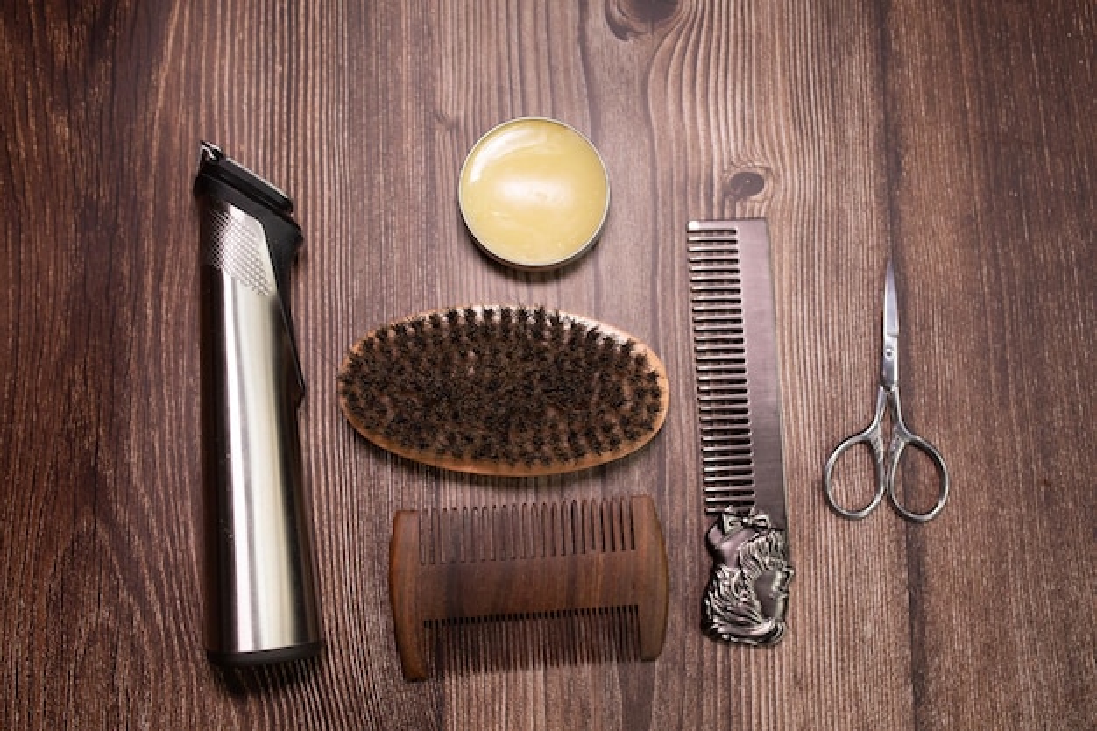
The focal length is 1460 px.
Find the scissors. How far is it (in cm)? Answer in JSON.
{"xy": [898, 428], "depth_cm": 53.9}
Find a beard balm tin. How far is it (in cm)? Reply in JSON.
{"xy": [533, 193], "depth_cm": 53.4}
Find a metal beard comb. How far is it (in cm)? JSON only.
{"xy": [738, 430], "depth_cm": 53.6}
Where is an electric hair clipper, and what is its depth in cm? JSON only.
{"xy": [251, 423], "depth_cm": 51.0}
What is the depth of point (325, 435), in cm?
53.6
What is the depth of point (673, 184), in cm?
55.0
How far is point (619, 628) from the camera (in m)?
0.527
